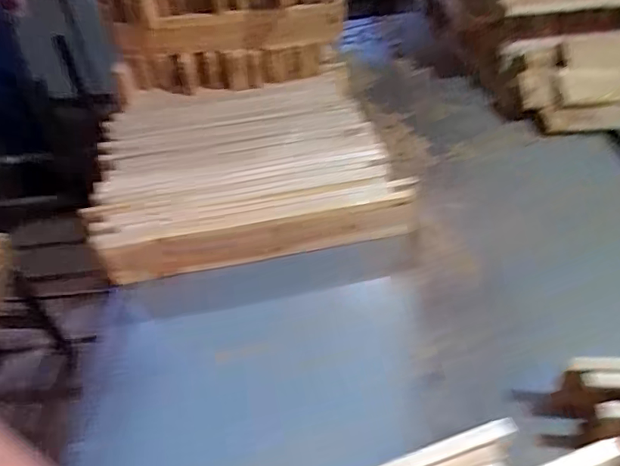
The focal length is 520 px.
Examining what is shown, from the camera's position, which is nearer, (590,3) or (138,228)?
(138,228)

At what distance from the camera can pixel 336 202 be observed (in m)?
0.82

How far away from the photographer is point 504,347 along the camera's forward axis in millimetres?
673

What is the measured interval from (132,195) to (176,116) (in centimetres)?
26.3

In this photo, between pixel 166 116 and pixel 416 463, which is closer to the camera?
pixel 416 463

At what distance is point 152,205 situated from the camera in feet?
2.77

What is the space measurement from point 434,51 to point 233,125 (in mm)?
621

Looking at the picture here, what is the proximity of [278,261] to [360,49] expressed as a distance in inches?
36.70

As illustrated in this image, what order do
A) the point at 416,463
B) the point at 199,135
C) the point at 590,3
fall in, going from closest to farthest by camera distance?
1. the point at 416,463
2. the point at 199,135
3. the point at 590,3

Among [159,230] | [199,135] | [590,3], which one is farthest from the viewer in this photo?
[590,3]

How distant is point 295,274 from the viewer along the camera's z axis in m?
0.79

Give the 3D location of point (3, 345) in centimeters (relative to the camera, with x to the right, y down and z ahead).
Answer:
(-89.6, 32.8, 150.8)

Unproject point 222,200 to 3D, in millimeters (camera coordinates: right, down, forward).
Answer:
(-144, -53, 849)

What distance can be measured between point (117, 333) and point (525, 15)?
107.5 centimetres

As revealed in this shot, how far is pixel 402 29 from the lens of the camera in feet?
4.84

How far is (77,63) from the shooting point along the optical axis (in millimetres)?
1172

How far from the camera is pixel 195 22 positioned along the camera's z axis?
1.06 meters

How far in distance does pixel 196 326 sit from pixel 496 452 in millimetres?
421

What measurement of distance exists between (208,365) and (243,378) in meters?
0.05

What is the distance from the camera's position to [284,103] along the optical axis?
1.08 metres

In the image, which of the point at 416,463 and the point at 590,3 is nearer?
the point at 416,463

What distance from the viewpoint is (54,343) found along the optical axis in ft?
4.98

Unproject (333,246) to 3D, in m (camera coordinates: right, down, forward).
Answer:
(0.037, 0.023, 0.838)
